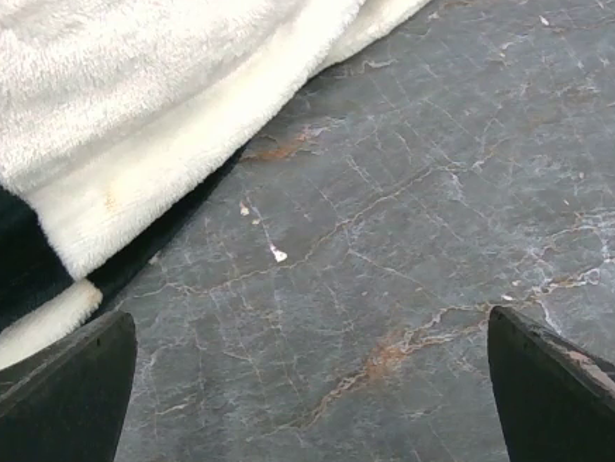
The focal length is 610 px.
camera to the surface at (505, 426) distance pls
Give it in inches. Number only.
5.4
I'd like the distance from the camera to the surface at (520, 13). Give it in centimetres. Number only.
29.6
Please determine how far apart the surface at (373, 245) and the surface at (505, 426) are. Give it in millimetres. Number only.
104
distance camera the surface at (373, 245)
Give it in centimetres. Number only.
23.1
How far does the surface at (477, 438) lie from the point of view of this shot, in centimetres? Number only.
19.2
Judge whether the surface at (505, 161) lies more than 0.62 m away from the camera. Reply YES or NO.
NO
